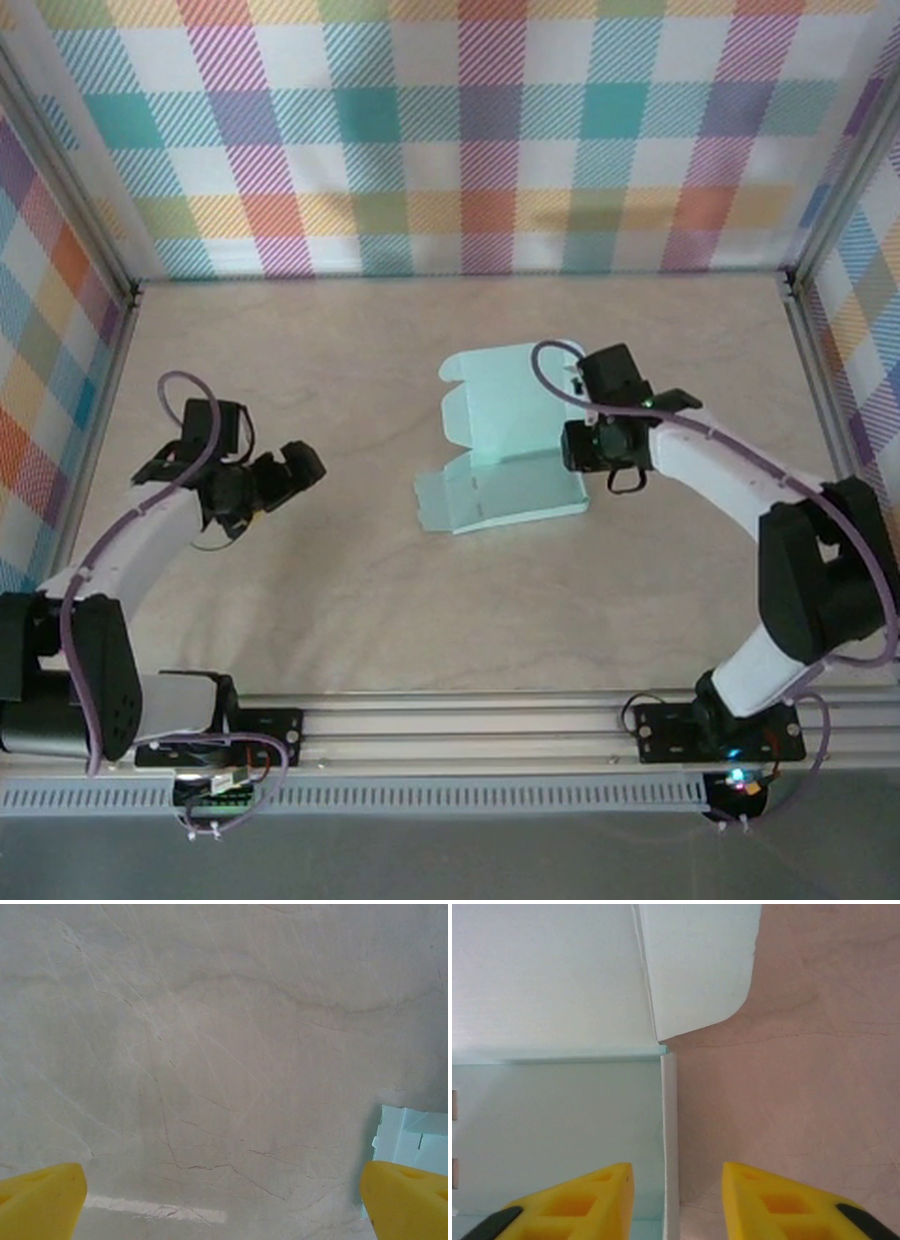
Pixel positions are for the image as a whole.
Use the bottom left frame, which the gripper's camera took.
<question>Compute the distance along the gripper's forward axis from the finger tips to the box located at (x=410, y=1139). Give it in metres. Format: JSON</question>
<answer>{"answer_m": 0.139}</answer>
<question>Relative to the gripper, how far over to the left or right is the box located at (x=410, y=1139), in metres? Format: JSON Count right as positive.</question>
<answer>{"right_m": 0.182}</answer>
